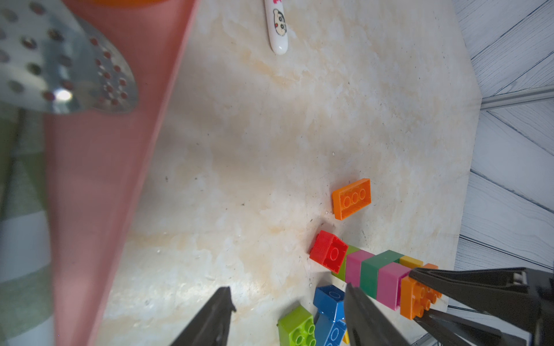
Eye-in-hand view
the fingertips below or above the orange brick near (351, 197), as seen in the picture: below
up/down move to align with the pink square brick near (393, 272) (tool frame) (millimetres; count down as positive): 67
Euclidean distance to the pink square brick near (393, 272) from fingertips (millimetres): 142
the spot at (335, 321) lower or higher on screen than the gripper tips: lower
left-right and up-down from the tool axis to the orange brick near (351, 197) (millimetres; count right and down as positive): (80, 31)
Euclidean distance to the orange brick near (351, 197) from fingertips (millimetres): 162
